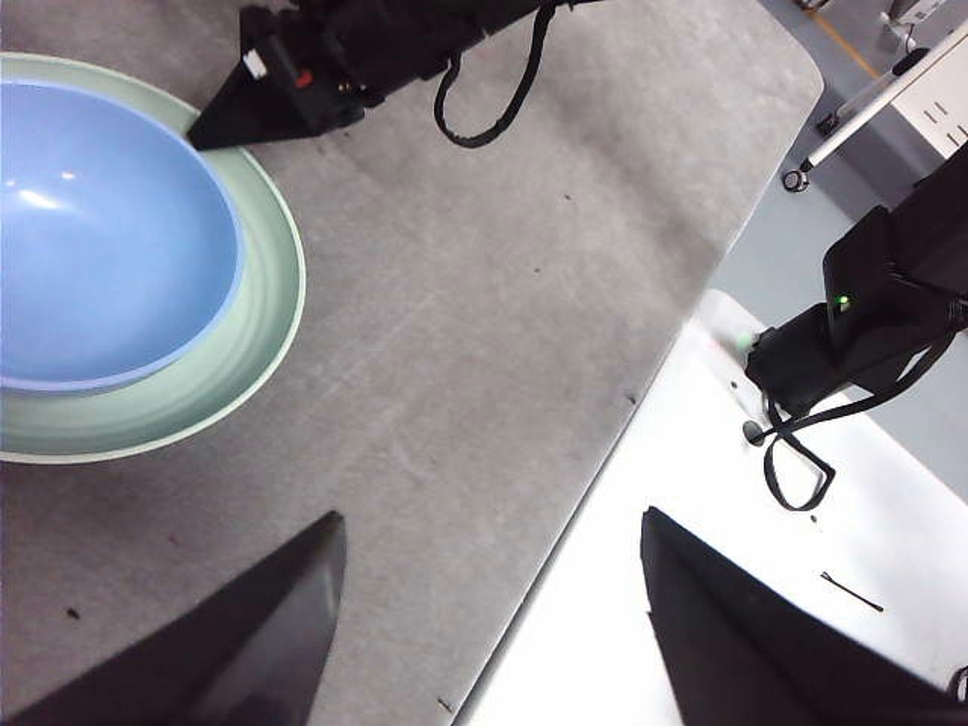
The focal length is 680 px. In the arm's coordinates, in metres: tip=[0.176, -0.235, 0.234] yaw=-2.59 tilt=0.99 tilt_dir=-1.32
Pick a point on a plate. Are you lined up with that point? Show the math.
Plate: pixel (266, 310)
Spot straight below the gripper: (291, 689)
Offset right in the picture ≈ -0.041 m
Offset up in the picture ≈ 0.156 m
Picture right, in the arm's axes = (cos(yaw), sin(yaw)) = (cos(-2.59), sin(-2.59)) = (-0.852, -0.524)
Picture up, in the arm's axes = (-sin(yaw), cos(yaw)) = (0.524, -0.852)
Move = offset right × picture right + offset up × picture up = -0.041 × (-0.852, -0.524) + 0.156 × (0.524, -0.852) = (0.117, -0.111) m
New position = tip + move = (0.176, -0.235) + (0.117, -0.111) = (0.293, -0.346) m
Distance to move = √(0.117² + (-0.111)²) = 0.161 m
Lined up (within 0.02 m)? 0.161 ≥ 0.02, so no
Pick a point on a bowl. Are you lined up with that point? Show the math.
Bowl: pixel (99, 235)
Spot straight below the gripper: (291, 689)
Offset right in the picture ≈ -0.118 m
Offset up in the picture ≈ 0.176 m
Picture right, in the arm's axes = (cos(yaw), sin(yaw)) = (cos(-2.59), sin(-2.59)) = (-0.852, -0.524)
Picture up, in the arm's axes = (-sin(yaw), cos(yaw)) = (0.524, -0.852)
Move = offset right × picture right + offset up × picture up = -0.118 × (-0.852, -0.524) + 0.176 × (0.524, -0.852) = (0.193, -0.088) m
New position = tip + move = (0.176, -0.235) + (0.193, -0.088) = (0.369, -0.323) m
Distance to move = √(0.193² + (-0.088)²) = 0.212 m
Lined up (within 0.02 m)? 0.212 ≥ 0.02, so no
